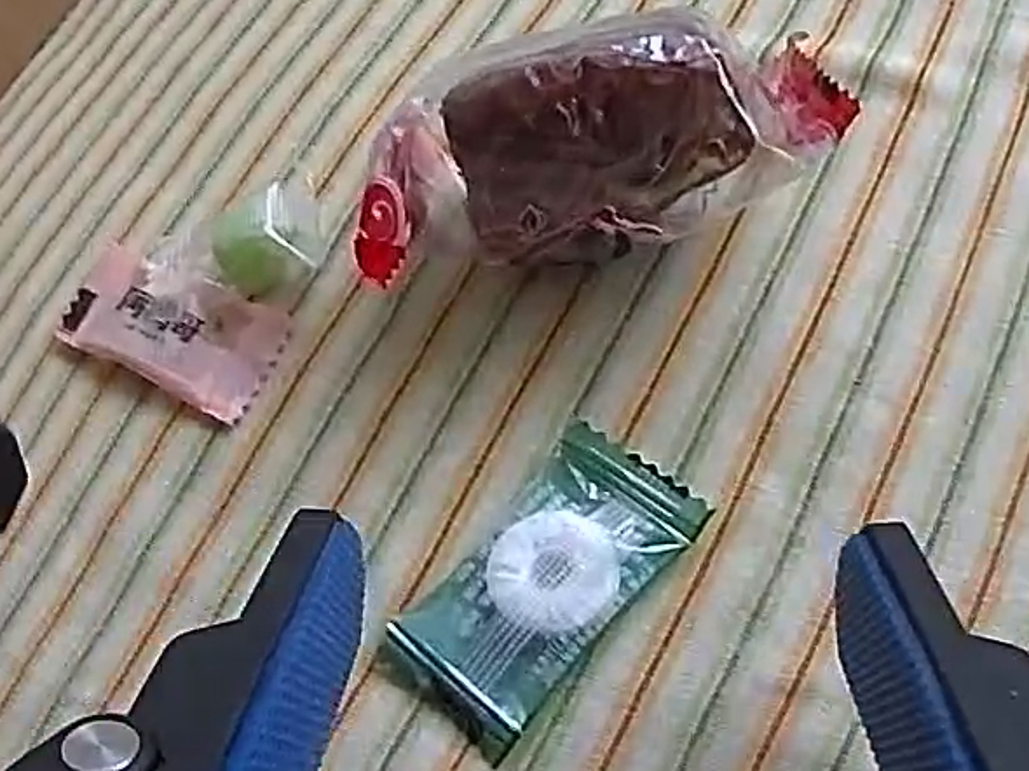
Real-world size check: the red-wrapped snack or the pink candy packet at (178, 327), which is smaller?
the pink candy packet

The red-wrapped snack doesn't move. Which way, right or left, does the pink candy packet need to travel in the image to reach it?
right

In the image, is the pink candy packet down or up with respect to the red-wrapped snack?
down

